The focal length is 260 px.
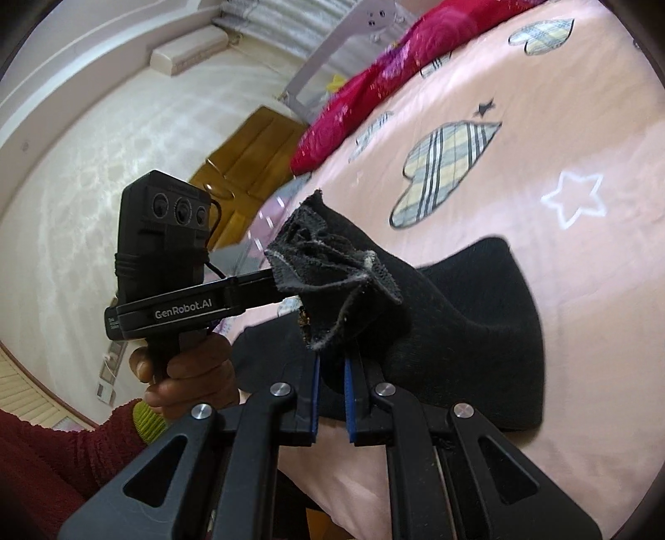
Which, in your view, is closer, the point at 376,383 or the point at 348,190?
the point at 376,383

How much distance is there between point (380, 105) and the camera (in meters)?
0.76

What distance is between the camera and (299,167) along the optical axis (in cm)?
111.6

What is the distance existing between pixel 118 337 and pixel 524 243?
0.27m

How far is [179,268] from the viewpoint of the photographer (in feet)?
0.55

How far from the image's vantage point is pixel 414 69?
584 millimetres

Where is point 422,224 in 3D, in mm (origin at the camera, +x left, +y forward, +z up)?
(-107, 276, 56)

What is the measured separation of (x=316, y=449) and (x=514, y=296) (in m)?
0.23

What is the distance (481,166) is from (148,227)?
31.5cm

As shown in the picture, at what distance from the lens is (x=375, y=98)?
742mm

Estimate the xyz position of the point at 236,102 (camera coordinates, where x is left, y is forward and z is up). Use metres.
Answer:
(0.712, 1.555, 1.313)

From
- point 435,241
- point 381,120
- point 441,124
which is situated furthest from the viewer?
point 381,120

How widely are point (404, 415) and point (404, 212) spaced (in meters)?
0.30

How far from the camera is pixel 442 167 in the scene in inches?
11.74

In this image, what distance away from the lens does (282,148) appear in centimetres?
156.6

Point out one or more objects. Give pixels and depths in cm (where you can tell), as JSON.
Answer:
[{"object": "white bed rail", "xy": [344, 45]}, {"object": "cloth", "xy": [469, 332], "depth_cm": 12.1}, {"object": "wooden door", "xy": [245, 153], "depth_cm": 143.1}]

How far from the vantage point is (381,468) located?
149 millimetres

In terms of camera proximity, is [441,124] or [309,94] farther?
[309,94]
